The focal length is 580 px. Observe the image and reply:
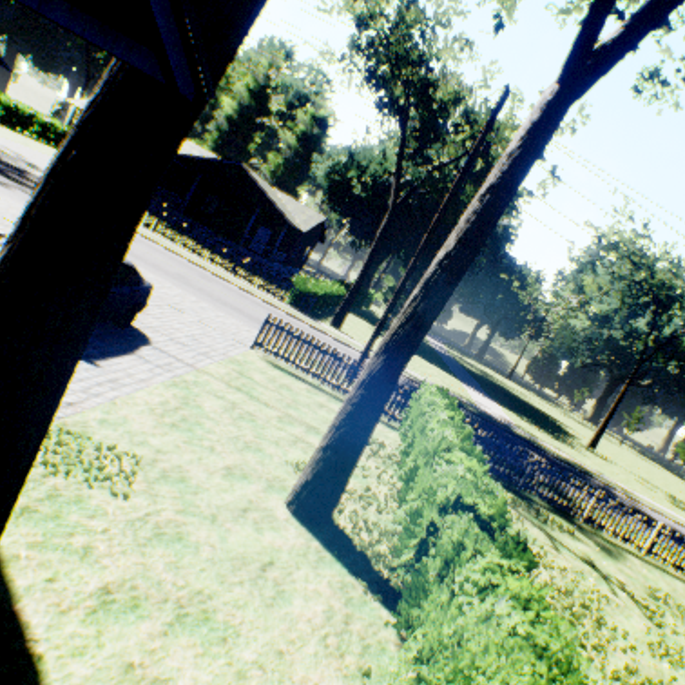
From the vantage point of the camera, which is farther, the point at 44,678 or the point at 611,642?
the point at 611,642

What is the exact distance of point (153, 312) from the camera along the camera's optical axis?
17680 mm

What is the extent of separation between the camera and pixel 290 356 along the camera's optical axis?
1938 centimetres

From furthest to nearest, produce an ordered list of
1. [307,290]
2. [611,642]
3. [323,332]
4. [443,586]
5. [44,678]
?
[307,290] > [323,332] > [611,642] > [443,586] > [44,678]

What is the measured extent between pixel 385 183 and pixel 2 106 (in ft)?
108

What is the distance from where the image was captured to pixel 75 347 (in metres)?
5.36

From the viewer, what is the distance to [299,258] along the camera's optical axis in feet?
187

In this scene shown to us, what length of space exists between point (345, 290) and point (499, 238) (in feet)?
82.3

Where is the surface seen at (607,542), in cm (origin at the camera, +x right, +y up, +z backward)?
(878, -662, -1791)

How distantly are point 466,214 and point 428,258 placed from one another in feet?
170

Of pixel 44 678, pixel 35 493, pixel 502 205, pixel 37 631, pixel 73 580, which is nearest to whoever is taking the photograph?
pixel 44 678

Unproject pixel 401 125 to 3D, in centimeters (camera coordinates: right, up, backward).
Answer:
(382, 1334, -3581)

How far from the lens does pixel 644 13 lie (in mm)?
8592

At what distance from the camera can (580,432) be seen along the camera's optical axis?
201 ft

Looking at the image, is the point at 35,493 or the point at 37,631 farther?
the point at 35,493

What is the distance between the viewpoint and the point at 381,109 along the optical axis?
33696 millimetres

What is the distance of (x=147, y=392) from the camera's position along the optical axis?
11.6m

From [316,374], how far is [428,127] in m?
18.3

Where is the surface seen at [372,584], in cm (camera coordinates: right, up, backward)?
(48, -352, -842)

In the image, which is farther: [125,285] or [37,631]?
[125,285]

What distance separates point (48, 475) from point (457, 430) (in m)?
8.55

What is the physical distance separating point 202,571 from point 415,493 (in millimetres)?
4380

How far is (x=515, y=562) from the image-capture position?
6.69 m
